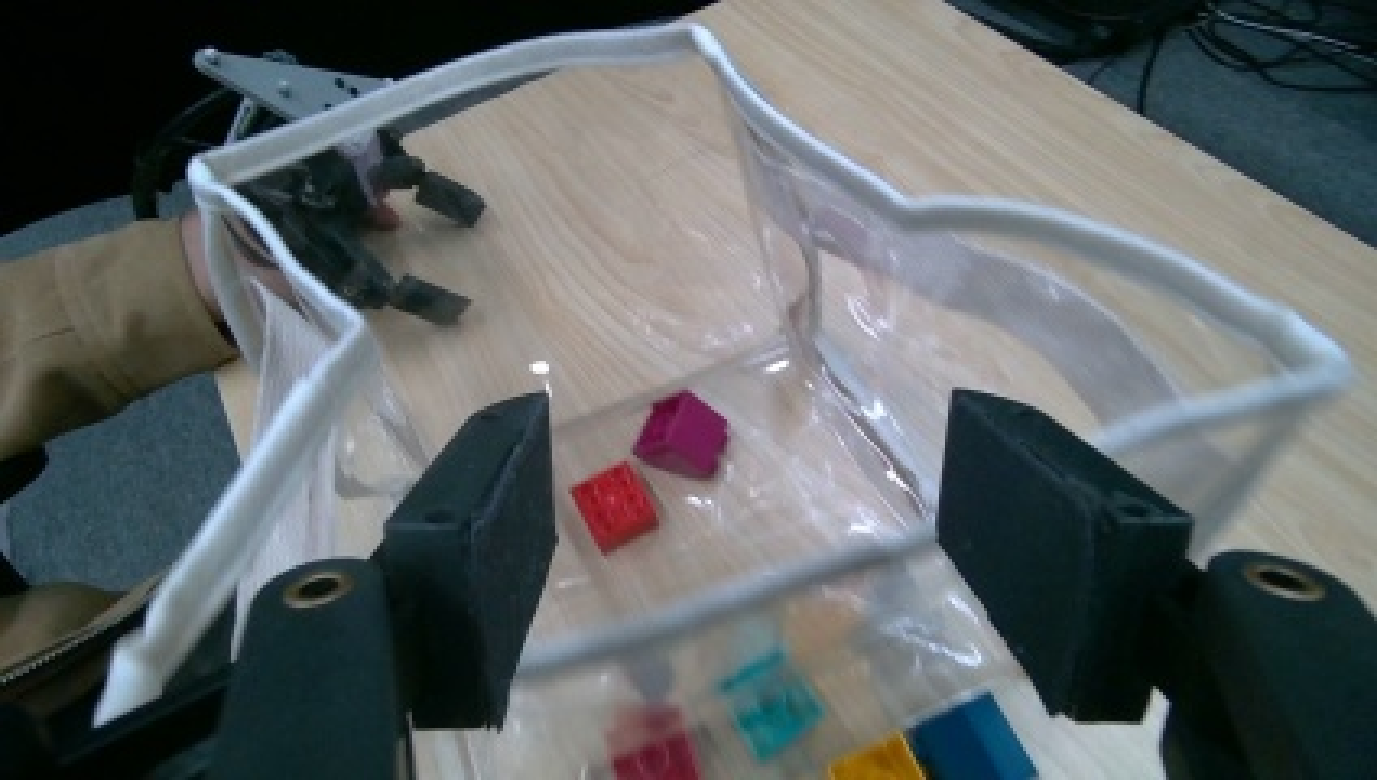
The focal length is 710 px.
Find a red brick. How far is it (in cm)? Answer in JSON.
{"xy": [618, 505], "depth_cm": 32.8}
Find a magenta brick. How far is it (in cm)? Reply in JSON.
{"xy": [683, 433], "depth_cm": 33.7}
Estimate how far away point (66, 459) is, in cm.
117.2
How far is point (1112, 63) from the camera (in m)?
1.485
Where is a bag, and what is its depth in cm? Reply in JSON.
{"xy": [446, 251], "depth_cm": 45.3}
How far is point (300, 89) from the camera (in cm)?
32.9
